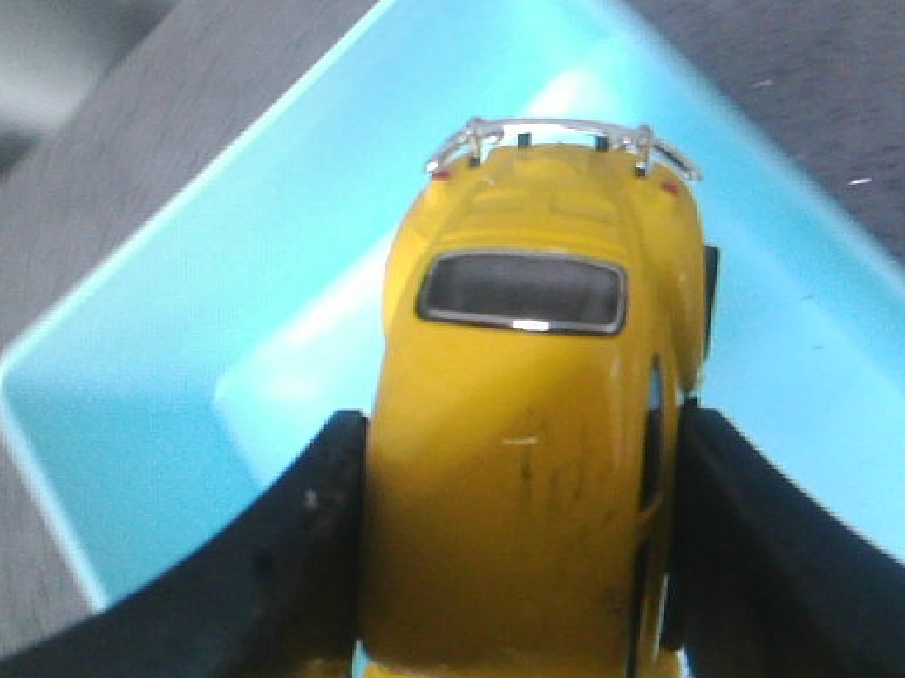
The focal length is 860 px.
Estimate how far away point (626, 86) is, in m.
0.34
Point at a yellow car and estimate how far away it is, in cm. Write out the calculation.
Position in the image: (548, 284)
Opposite edges: (374, 414), (674, 439)
Apparent size = sqrt((674 - 374)^2 + (439 - 414)^2) = 301 px
Real size ≈ 3.7 cm
Distance from the camera = focal length * real size / apparent size = 860 * 3.7 / 301 = 10.6 cm
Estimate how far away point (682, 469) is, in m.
0.11
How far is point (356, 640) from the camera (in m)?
0.10
